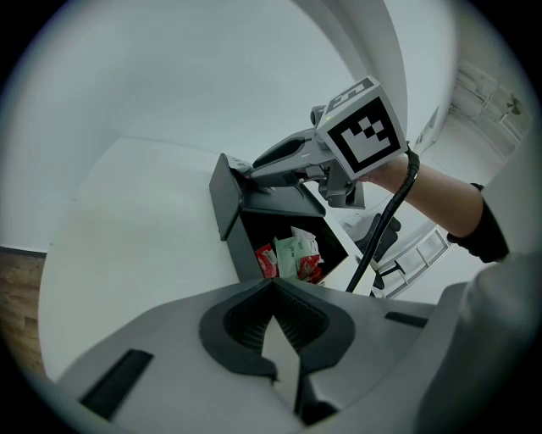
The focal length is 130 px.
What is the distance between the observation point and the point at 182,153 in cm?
28.7

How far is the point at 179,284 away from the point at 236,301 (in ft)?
0.34

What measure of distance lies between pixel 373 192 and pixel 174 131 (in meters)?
1.91

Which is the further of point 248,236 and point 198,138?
point 198,138

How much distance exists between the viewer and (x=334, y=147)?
92mm

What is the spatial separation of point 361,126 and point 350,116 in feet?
0.04

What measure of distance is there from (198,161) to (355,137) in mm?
354

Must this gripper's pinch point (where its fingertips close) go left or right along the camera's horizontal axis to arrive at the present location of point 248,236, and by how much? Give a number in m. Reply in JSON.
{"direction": "left", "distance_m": 0.034}

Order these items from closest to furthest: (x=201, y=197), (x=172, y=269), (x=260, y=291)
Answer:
(x=260, y=291) < (x=172, y=269) < (x=201, y=197)

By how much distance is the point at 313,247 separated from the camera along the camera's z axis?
0.27 m

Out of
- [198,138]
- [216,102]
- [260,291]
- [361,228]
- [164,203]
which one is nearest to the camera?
[260,291]

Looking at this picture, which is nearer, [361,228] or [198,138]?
[198,138]

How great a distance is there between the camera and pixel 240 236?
0.16 metres

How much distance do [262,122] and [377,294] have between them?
2.20 meters

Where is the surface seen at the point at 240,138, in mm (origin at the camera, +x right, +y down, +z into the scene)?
(-105, -267, 390)

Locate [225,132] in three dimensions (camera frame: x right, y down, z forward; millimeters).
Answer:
(-144, -270, 353)

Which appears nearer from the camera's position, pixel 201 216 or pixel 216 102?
pixel 201 216

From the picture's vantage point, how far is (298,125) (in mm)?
438

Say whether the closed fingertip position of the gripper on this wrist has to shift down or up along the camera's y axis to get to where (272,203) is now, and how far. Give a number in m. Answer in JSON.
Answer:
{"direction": "up", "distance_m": 0.076}

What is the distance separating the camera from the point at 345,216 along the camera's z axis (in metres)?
1.54

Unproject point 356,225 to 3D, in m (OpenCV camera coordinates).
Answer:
(1.290, 0.134, 1.705)

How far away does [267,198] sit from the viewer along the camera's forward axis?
20.9 cm

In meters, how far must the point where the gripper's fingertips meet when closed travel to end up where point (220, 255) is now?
0.10

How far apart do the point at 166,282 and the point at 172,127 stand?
0.39m

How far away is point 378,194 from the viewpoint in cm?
141.7

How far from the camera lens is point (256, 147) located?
0.44 meters

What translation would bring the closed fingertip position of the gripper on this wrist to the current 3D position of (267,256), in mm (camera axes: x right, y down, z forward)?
(-14, 9, 88)
